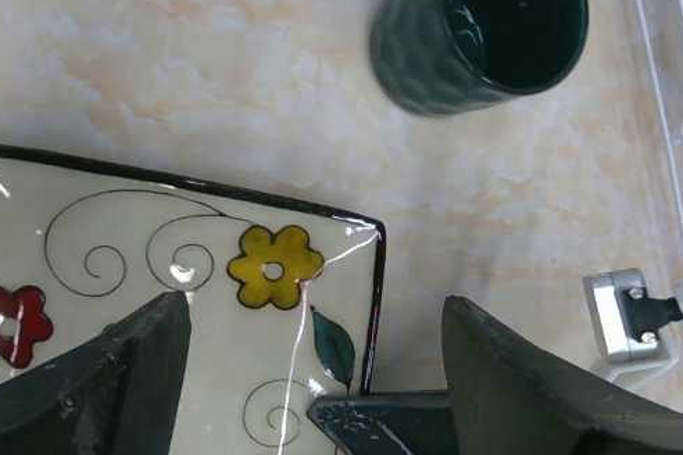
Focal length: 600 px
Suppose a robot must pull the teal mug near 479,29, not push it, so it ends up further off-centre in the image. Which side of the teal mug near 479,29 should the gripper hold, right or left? right
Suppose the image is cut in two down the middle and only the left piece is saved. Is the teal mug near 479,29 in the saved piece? no
